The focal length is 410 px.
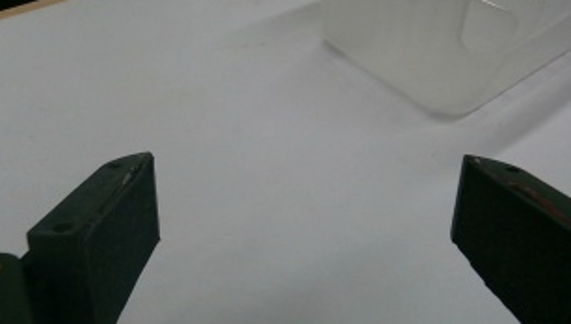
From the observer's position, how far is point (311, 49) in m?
0.308

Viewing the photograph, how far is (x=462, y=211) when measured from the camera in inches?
3.87

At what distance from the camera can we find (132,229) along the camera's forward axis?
0.081 meters

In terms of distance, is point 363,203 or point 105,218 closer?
point 105,218

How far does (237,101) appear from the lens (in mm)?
267

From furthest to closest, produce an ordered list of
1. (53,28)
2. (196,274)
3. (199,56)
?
(53,28) > (199,56) > (196,274)

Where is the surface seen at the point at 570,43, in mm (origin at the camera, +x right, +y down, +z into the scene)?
(198, -83, 288)

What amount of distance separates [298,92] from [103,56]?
15.8 cm

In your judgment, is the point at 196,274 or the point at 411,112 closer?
the point at 196,274

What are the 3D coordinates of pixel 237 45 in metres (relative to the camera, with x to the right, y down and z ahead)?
(-0.038, -0.091, 0.314)

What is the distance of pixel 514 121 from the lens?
252mm

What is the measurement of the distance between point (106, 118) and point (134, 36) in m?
0.101

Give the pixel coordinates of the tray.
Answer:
(467, 15)

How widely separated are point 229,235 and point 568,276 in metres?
0.150

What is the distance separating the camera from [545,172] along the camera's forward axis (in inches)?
8.87

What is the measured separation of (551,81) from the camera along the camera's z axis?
280mm

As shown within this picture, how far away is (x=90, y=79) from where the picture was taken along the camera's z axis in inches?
11.28

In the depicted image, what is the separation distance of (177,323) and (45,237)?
121 mm
